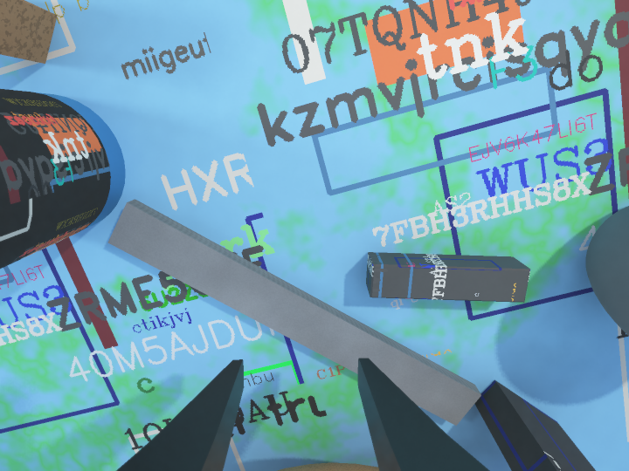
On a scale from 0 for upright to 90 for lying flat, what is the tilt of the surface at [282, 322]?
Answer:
Roughly 90 deg
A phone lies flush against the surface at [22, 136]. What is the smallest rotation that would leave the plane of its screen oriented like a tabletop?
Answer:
Roughly 90 deg
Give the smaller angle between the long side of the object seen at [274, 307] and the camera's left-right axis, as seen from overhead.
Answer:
Roughly 31 deg
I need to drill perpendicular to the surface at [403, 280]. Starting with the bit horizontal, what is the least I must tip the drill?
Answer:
Roughly 90 deg
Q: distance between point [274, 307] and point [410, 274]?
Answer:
Roughly 7 centimetres
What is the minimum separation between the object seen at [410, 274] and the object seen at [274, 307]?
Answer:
Roughly 2 centimetres
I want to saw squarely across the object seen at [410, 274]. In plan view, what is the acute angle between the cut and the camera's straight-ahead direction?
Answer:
Roughly 2 deg
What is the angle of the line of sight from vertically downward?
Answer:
Roughly 16 deg
